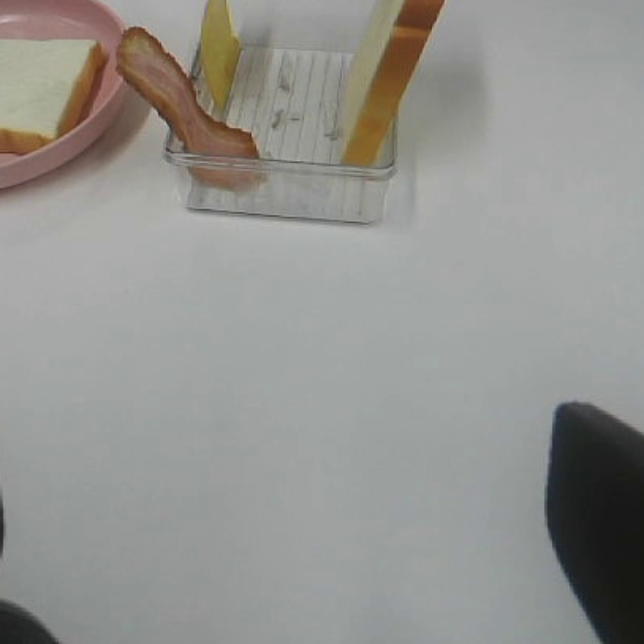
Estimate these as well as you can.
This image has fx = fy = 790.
Input: What movement along the gripper's own three axes takes its tips to the bacon strip at pixel x=151, y=70, in millimeters? Return JSON. Count right and down and forward as positive.
Output: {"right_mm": -54, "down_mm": -16, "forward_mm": 349}
